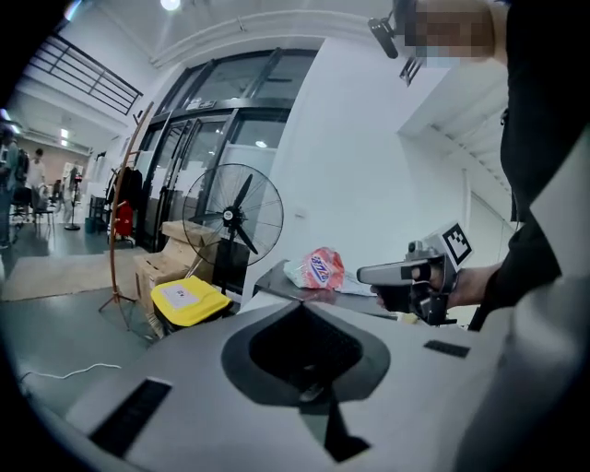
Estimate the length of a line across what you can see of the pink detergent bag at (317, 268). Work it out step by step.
True size ~ 28.2 cm
Endpoints: (284, 268), (343, 268)
Size in pixels = 343 - 284 = 59 px
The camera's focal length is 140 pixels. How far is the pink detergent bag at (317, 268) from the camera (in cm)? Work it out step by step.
Depth = focal length * true size / size in pixels = 140 * 28.2 / 59 = 66.9 cm
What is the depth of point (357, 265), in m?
1.19
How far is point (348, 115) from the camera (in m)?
1.16
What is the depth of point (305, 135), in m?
1.21
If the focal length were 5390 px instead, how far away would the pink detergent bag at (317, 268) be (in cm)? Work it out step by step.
Depth = focal length * true size / size in pixels = 5390 * 28.2 / 59 = 2576.2 cm
